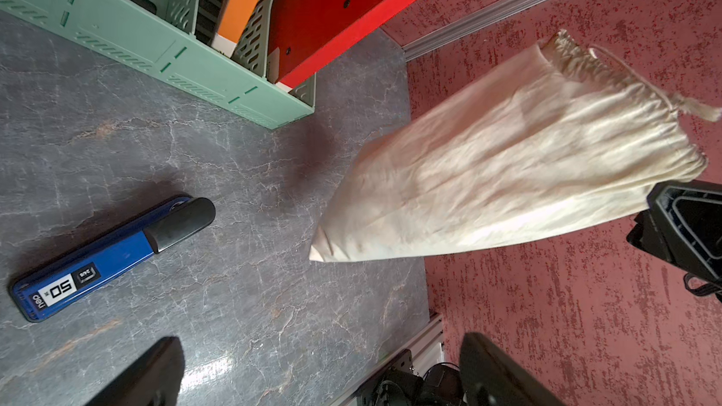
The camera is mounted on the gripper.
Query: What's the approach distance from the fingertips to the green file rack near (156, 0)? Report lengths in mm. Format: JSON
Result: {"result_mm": 313}
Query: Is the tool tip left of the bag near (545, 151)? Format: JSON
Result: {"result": true}
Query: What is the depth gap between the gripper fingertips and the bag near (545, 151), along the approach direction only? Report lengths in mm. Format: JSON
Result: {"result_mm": 148}
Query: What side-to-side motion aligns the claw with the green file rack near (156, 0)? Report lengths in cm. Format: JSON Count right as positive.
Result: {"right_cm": -18.3}
